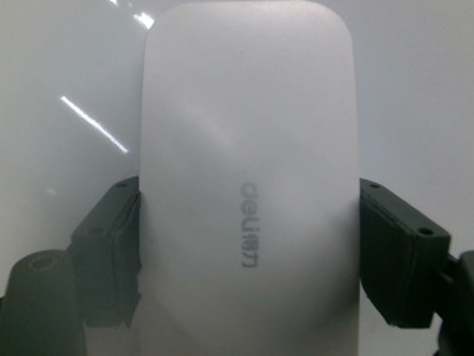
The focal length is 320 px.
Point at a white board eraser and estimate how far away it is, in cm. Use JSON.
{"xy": [248, 279], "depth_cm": 8.5}
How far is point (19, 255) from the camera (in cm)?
11.7
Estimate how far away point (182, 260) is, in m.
0.086
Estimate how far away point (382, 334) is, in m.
0.096
